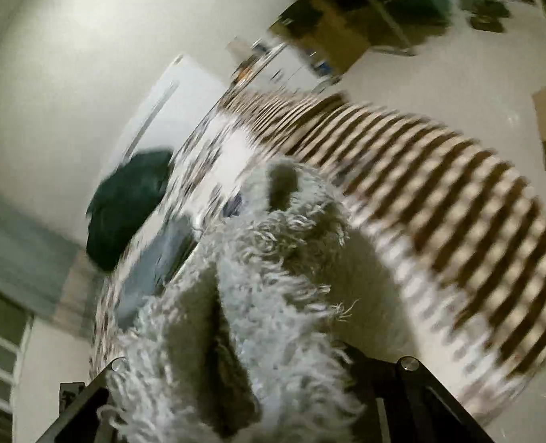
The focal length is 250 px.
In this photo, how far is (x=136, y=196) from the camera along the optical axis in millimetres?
1510

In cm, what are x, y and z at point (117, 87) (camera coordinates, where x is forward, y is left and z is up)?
(175.5, 144.6, 130.2)

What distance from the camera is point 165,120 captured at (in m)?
2.00

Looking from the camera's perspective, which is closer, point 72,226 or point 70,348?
point 70,348

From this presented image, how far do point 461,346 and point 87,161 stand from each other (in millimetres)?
2793

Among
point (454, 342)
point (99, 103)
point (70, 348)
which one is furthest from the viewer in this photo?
point (99, 103)

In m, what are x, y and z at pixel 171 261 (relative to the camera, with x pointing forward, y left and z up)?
(0.525, 0.228, -0.089)

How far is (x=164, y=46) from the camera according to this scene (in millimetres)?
1746

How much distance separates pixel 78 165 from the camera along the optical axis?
1.90 m

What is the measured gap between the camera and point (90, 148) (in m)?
1.90

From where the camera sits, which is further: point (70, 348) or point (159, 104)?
point (159, 104)

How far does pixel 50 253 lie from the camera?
1.83 m

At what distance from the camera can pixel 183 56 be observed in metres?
1.84

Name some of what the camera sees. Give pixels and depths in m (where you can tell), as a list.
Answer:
- pants (266, 284)
- dark green cloth (126, 212): 1.505 m

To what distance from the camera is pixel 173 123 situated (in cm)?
203.2

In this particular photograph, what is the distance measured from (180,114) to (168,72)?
0.44m

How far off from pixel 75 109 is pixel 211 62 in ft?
4.72

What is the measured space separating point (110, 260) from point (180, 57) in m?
1.88
